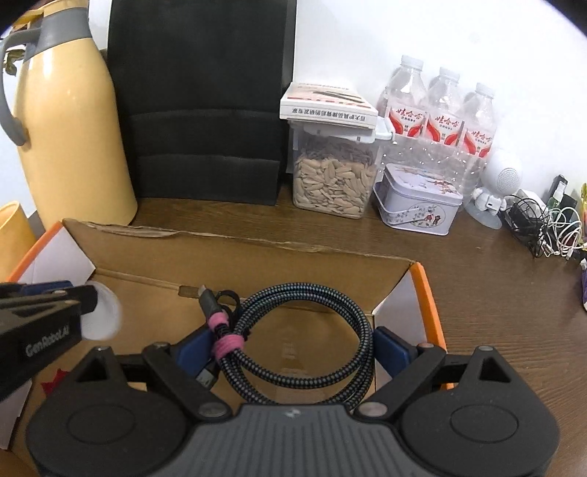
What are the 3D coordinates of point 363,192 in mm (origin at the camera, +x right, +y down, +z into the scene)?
(85, -90, 319)

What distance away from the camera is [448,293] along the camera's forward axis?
0.869 feet

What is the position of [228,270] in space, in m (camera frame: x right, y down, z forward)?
(-0.052, 0.004, 0.213)

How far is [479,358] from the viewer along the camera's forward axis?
7.3 centimetres

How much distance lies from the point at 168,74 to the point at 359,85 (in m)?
0.271

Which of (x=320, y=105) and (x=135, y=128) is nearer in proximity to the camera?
(x=320, y=105)

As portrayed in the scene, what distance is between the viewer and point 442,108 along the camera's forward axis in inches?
12.26

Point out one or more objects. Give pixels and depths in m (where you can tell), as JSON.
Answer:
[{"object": "tabletop", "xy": [495, 293], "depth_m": 0.270}, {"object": "coiled cable", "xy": [304, 330]}]

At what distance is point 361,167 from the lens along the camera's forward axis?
298 mm

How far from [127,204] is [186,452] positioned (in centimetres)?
34.1

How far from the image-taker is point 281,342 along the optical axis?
0.688 feet

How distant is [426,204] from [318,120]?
17.4 centimetres

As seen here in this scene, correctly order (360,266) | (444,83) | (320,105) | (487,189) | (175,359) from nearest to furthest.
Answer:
(175,359), (360,266), (320,105), (444,83), (487,189)

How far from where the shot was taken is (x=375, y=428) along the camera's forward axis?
1.94 inches

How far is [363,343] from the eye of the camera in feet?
0.415

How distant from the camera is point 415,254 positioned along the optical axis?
30.8cm

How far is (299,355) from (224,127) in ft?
0.876

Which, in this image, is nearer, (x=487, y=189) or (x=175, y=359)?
(x=175, y=359)
